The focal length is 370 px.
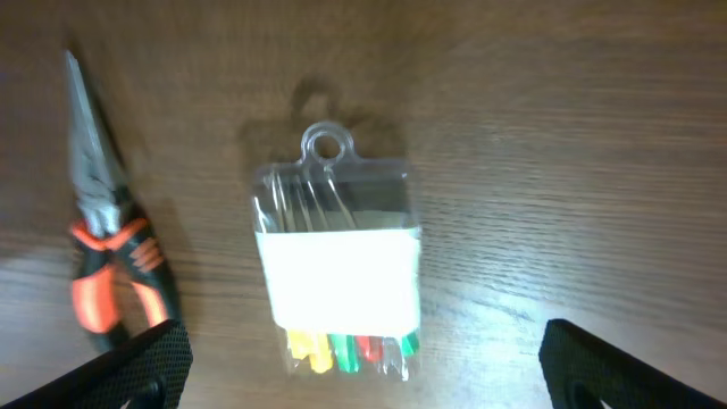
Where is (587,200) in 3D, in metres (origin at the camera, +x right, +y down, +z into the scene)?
(0.102, -0.001, 0.164)

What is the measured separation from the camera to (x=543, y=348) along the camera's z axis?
94 mm

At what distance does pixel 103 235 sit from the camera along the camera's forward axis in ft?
0.587

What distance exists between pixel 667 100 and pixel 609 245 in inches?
2.61

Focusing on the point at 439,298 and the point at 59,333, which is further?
the point at 59,333

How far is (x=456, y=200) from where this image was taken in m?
0.170

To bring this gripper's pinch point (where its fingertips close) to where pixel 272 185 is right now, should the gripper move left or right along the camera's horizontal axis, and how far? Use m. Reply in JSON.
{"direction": "left", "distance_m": 0.042}

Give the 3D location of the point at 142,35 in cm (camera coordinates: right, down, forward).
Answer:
(-9.3, -7.2, 15.6)

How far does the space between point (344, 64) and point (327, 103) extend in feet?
0.059

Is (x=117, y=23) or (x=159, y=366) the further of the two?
(x=117, y=23)

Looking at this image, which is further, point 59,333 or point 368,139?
point 59,333

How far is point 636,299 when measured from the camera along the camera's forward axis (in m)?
0.180

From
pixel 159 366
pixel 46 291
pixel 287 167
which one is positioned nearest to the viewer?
pixel 159 366

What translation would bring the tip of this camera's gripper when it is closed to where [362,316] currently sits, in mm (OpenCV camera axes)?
(1, 16, 72)

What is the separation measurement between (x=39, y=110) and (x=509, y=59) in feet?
0.704

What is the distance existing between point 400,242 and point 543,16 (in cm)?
10.3

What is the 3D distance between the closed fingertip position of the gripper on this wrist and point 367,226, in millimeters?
86

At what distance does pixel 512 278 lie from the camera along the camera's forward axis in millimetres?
183

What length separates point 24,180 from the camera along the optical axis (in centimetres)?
18.9

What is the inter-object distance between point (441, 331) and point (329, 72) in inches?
5.65

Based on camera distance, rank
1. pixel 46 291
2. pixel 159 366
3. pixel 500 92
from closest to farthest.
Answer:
pixel 159 366, pixel 500 92, pixel 46 291

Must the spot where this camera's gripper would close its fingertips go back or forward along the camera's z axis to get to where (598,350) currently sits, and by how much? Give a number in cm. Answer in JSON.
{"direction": "back", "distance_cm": 2.2}

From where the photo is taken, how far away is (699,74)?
141 mm

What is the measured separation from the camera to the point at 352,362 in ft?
0.617

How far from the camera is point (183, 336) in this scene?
9.4 centimetres

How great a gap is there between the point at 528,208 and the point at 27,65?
0.237m

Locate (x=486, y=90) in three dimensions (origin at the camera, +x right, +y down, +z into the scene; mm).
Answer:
(52, -46, 151)
